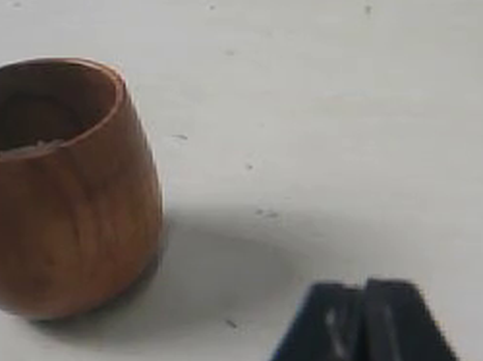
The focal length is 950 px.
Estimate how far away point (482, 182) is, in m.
0.41
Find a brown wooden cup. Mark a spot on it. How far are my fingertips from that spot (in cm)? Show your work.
Where the fingertips would meet: pixel (366, 348), depth ≈ 12.0 cm
Brown wooden cup: pixel (45, 178), depth ≈ 30.6 cm
Ahead = object depth − fingertip depth = 30.6 − 12.0 = 18.6 cm
Right of the fingertips ≈ -10.3 cm
Down from the fingertips ≈ -0.6 cm
Straight-line distance = √(ahead² + right² + down²) = √(18.6² + (-10.3)² + (-0.6)²) = 21.3 cm
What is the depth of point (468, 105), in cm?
45.7
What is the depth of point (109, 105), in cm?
34.7
